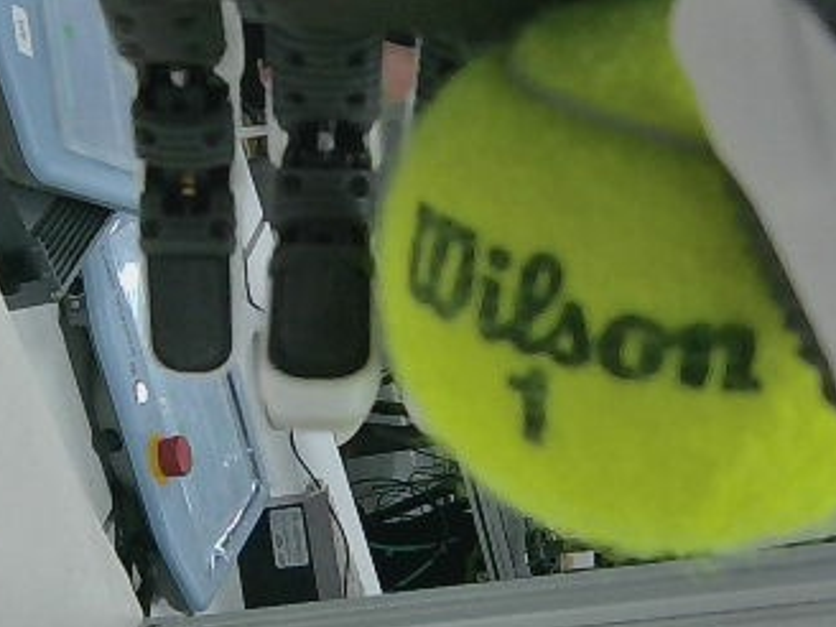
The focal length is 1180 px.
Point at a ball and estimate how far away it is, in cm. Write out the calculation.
Position in the image: (592, 342)
Edges: (481, 57), (686, 555)
Span in pixels = √((686 − 481)² + (555 − 57)²) = 539 px
Real span ≈ 4.8 cm
Distance from the camera = focal length × real span ÷ span in pixels = 1180 × 4.8 ÷ 539 = 10.5 cm
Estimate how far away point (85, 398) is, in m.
0.82
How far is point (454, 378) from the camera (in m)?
0.11
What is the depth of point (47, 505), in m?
0.58
